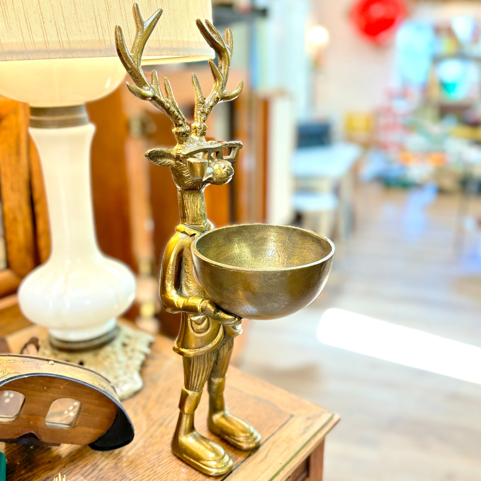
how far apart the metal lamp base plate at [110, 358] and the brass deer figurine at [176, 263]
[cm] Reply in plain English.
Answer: Going straight from the metal lamp base plate at [110, 358] to the brass deer figurine at [176, 263] covers 31.5 centimetres.
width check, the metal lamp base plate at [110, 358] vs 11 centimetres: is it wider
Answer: Yes
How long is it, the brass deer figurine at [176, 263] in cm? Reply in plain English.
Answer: The true length of the brass deer figurine at [176, 263], not its pixel size, is 57.7 centimetres.
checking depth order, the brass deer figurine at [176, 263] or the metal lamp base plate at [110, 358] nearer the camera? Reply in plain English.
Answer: Out of the brass deer figurine at [176, 263] and the metal lamp base plate at [110, 358], closest to the camera is the brass deer figurine.
